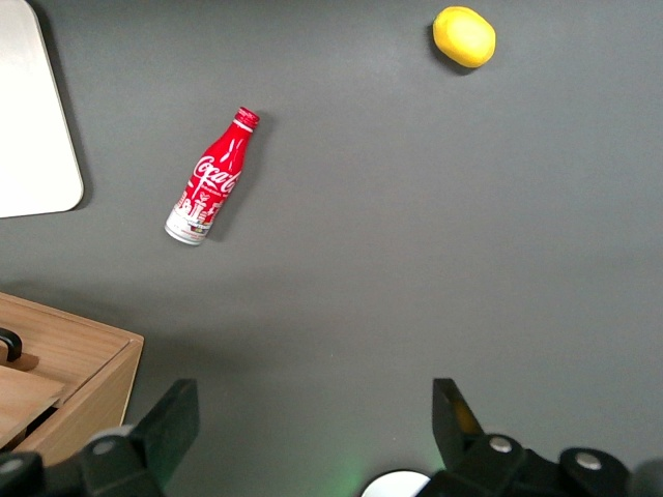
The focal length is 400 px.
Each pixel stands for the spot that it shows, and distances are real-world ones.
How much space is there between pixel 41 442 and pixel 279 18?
54.3 cm

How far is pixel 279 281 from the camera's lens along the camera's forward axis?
58.6 centimetres

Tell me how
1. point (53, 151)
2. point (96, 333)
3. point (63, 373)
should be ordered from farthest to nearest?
point (96, 333)
point (53, 151)
point (63, 373)

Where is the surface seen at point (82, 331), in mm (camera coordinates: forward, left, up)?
(565, 363, -118)

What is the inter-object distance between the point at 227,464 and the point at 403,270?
1.443 ft

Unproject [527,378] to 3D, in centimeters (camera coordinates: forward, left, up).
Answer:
(63.9, -30.9, -20.9)

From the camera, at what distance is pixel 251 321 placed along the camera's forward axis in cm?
60.1

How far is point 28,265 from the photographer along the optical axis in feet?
1.872

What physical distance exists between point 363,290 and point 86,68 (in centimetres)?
47.3

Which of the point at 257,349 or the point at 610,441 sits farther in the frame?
the point at 610,441

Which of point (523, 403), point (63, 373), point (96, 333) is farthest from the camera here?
point (523, 403)

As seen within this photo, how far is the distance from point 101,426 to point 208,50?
0.516 m

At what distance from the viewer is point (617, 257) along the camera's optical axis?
0.592 m

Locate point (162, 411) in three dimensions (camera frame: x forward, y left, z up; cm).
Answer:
(11.9, 5.2, -4.9)

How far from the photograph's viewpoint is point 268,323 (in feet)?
1.977

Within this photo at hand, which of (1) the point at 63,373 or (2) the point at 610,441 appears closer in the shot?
(1) the point at 63,373

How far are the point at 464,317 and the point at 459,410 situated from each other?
0.524m

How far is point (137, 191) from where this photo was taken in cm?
54.9

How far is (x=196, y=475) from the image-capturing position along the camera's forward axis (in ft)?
2.192

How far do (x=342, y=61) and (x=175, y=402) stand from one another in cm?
48.9

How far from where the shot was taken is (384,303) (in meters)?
0.599

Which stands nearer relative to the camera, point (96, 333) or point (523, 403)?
point (96, 333)

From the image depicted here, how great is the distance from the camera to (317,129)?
0.534 meters
